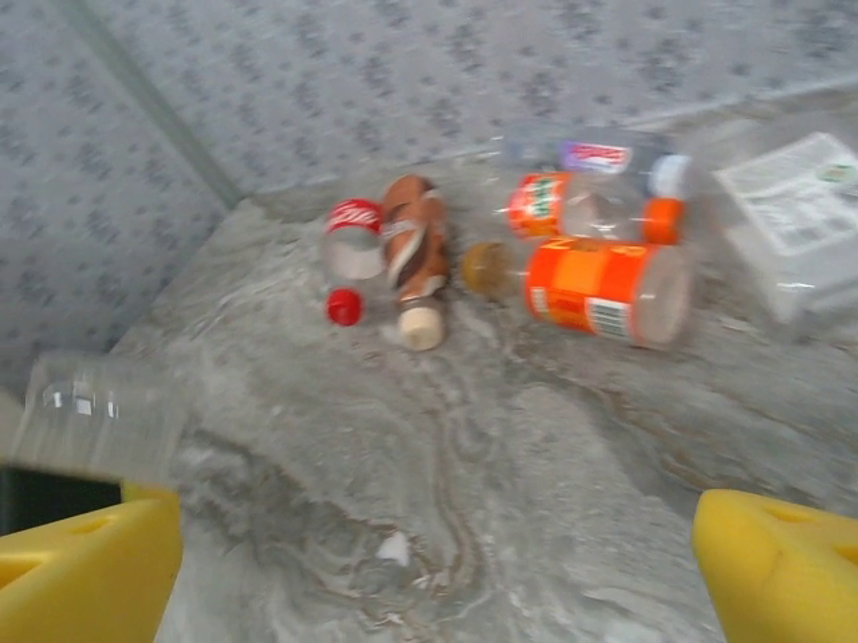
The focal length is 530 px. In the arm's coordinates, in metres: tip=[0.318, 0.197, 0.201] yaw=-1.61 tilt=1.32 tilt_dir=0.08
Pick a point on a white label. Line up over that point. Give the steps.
White label: at (609, 315)
Going straight down, the gripper lands: below the picture
Gap right in the picture ≈ 0.045 m
Gap up in the picture ≈ 0.170 m
Picture right, in the arm's axes = (cos(yaw), sin(yaw)) = (cos(-1.61), sin(-1.61)) = (-0.039, -0.999)
Picture up, in the arm's axes = (-sin(yaw), cos(yaw)) = (0.999, -0.039)
Move = gap right · picture right + gap up · picture up = 0.045 · (-0.039, -0.999) + 0.170 · (0.999, -0.039) = (0.168, -0.052) m
Goal = tip + move = (0.318, 0.197) + (0.168, -0.052) = (0.486, 0.145) m
Length of the move = √(0.168² + (-0.052)²) = 0.176 m
Lined up before moving (within 0.02 m)? 0.176 ≥ 0.02, so no
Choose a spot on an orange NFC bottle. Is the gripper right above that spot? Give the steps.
Orange NFC bottle: at (621, 291)
Going straight down, the gripper lands: below the picture
Gap right in the picture ≈ 0.056 m
Gap up in the picture ≈ 0.172 m
Picture right, in the arm's axes = (cos(yaw), sin(yaw)) = (cos(-1.61), sin(-1.61)) = (-0.039, -0.999)
Picture up, in the arm's axes = (-sin(yaw), cos(yaw)) = (0.999, -0.039)
Move = gap right · picture right + gap up · picture up = 0.056 · (-0.039, -0.999) + 0.172 · (0.999, -0.039) = (0.170, -0.063) m
Goal = tip + move = (0.318, 0.197) + (0.170, -0.063) = (0.488, 0.134) m
Length of the move = √(0.170² + (-0.063)²) = 0.181 m
Lined up (within 0.02 m)? 0.181 ≥ 0.02, so no
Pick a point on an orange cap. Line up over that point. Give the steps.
Orange cap: at (662, 213)
Going straight down, the gripper lands: below the picture
Gap right in the picture ≈ 0.100 m
Gap up in the picture ≈ 0.244 m
Picture right, in the arm's axes = (cos(yaw), sin(yaw)) = (cos(-1.61), sin(-1.61)) = (-0.039, -0.999)
Picture up, in the arm's axes = (-sin(yaw), cos(yaw)) = (0.999, -0.039)
Move = gap right · picture right + gap up · picture up = 0.100 · (-0.039, -0.999) + 0.244 · (0.999, -0.039) = (0.240, -0.109) m
Goal = tip + move = (0.318, 0.197) + (0.240, -0.109) = (0.558, 0.088) m
Length of the move = √(0.240² + (-0.109)²) = 0.264 m
Lined up before moving (within 0.02 m)? 0.264 ≥ 0.02, so no
